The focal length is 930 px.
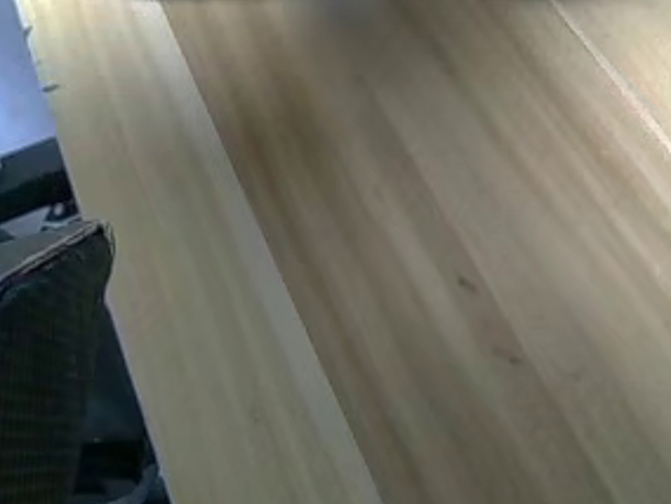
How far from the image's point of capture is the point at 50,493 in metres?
0.084

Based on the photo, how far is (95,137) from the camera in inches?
13.19

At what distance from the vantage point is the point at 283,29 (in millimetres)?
351

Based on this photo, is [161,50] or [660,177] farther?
[161,50]

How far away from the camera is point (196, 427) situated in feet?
0.906

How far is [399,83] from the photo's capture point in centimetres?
33.2

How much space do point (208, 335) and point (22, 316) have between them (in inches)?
8.39

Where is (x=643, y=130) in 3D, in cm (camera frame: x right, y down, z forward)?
(10.4, -4.1, 31.1)

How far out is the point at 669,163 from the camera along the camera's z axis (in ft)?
0.997

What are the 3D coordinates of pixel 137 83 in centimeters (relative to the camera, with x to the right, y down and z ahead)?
(-7.4, -6.3, 34.6)

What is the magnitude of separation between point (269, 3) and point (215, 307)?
0.132 meters

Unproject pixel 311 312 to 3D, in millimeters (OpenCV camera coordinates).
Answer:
(-7, 18, 291)

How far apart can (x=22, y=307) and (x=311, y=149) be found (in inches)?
9.72

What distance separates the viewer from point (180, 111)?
337 millimetres

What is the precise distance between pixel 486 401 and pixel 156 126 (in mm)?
154

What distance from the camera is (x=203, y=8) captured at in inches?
14.21

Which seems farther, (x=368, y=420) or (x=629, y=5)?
(x=629, y=5)

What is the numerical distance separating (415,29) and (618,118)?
0.270 ft

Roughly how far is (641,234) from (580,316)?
0.036 m

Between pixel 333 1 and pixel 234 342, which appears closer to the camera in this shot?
pixel 234 342

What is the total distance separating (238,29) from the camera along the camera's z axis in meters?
0.354
